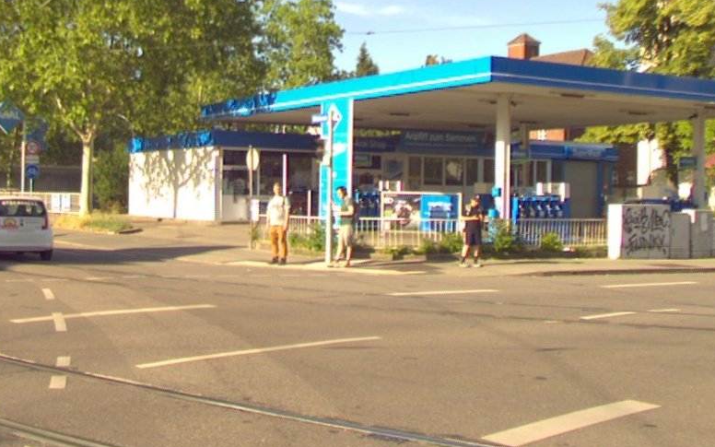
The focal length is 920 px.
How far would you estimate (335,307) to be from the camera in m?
12.1

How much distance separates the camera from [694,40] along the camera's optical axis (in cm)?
6023

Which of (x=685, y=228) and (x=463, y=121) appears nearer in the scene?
(x=685, y=228)

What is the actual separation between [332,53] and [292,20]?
4.83 meters

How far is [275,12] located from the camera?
253 ft

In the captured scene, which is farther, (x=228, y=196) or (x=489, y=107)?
(x=228, y=196)

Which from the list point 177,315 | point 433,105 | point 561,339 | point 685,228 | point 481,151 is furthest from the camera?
point 481,151

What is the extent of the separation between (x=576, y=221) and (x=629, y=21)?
38.9 meters

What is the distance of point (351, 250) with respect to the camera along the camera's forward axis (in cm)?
2295

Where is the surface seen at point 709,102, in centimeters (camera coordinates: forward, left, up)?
(3352, -1167, 401)

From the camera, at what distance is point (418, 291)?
1465cm

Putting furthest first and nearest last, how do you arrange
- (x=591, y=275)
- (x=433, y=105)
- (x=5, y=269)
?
(x=433, y=105)
(x=591, y=275)
(x=5, y=269)

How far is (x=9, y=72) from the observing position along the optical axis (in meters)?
35.3

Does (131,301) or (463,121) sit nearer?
(131,301)

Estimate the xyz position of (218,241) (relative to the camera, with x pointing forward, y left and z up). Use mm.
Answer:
(29599, 4539, -577)

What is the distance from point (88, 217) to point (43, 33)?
782cm

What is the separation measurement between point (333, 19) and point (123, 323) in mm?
72040

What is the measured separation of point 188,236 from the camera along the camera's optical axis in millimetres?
32542

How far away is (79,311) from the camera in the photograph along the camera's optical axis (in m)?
10.6

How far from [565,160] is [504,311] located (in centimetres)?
4072

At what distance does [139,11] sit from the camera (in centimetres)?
3201

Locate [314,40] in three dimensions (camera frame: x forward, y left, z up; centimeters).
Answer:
(7628, 367, 1481)

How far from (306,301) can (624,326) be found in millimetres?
3875
